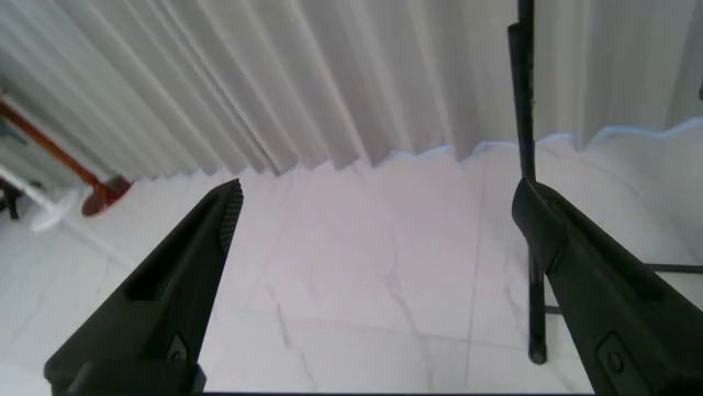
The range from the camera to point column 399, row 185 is 58.3 in.
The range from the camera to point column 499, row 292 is 40.5 in.
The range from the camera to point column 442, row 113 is 53.2 in.
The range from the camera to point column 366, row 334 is 42.9 in.
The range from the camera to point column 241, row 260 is 59.7 in.
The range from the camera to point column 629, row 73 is 42.5 in.
